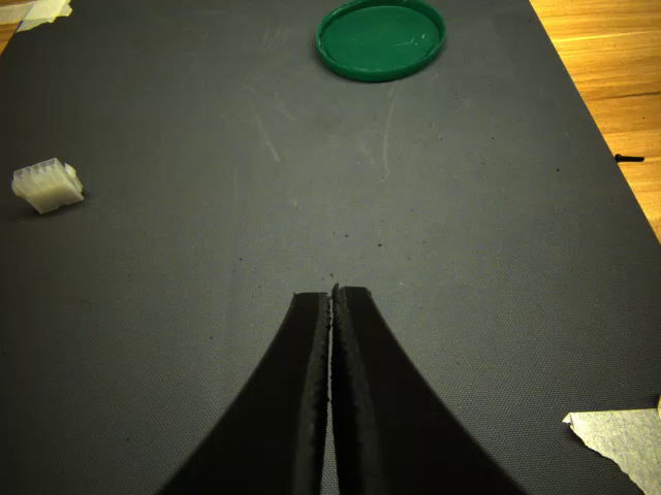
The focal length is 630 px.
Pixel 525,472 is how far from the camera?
About 227 millimetres
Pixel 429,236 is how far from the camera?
About 295 millimetres
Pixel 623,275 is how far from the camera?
About 273 millimetres
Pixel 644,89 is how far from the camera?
About 344 millimetres
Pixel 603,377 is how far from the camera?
About 246 millimetres
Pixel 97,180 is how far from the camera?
About 335 millimetres
